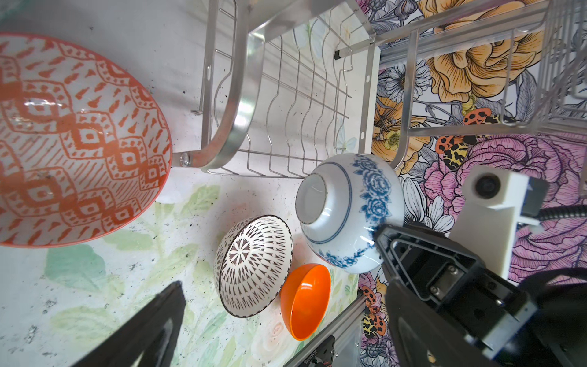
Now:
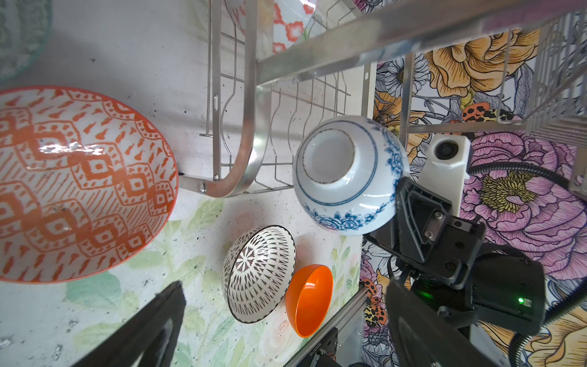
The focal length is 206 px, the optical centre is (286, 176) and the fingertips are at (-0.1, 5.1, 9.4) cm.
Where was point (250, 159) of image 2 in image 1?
[235, 122]
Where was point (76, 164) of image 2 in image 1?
[66, 131]
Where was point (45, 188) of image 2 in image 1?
[30, 152]
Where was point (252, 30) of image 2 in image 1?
out of view
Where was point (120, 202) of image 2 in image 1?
[110, 175]
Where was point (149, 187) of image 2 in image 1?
[142, 162]
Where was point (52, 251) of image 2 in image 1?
[31, 217]
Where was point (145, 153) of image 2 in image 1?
[140, 125]
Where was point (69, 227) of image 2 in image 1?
[53, 196]
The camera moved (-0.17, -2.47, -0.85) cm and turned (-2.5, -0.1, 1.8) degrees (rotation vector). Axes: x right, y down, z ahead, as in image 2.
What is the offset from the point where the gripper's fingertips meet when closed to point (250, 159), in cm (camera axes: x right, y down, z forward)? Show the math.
Same point in image 1: (235, 122)
Lens distortion: small
With the camera's turn undone = (235, 122) rotated by (2.5, 0.1, -1.8) degrees = (233, 114)
Parallax in y = 114 - 159 = -45 px
Pixels from centre = 114 - 176 = -62 px
Depth = (focal length × move down - pixels from centre × move ahead) / parallax = (206 × (-2.47) - (-62) × (-0.85)) / (-45) = (-508.82 - 52.7) / (-45) = -561.52 / (-45) = 12.5 cm
Right of the camera = (x - centre x) × depth / focal length = (250 - 286) × 12.5 / 206 = -2.2 cm
Down from the camera = (y - centre y) × depth / focal length = (159 - 176) × 12.5 / 206 = -1.0 cm
Offset = (right, down, depth) - fingertips = (-2.2, -1.0, 12.5) - (-0.1, 5.1, 9.4) = (-2.1, -6.1, 3.1) cm
Is that point where the fingertips would close? no
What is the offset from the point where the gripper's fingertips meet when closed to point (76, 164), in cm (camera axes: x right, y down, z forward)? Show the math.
Same point in image 1: (66, 131)
Lens distortion: small
With the camera's turn undone = (66, 131) rotated by (2.5, 0.1, -1.8) degrees = (63, 129)
Parallax in y = 129 - 164 = -35 px
Pixels from centre = 129 - 176 = -47 px
Depth = (focal length × move down - pixels from centre × move ahead) / parallax = (206 × (-2.47) - (-47) × (-0.85)) / (-35) = (-508.82 - 39.95) / (-35) = -548.77 / (-35) = 15.7 cm
Right of the camera ≈ -15.9 cm
Down from the camera ≈ -0.8 cm
Offset = (right, down, depth) - fingertips = (-15.9, -0.8, 15.7) - (-0.1, 5.1, 9.4) = (-15.8, -5.9, 6.3) cm
Is that point where the fingertips would close? no
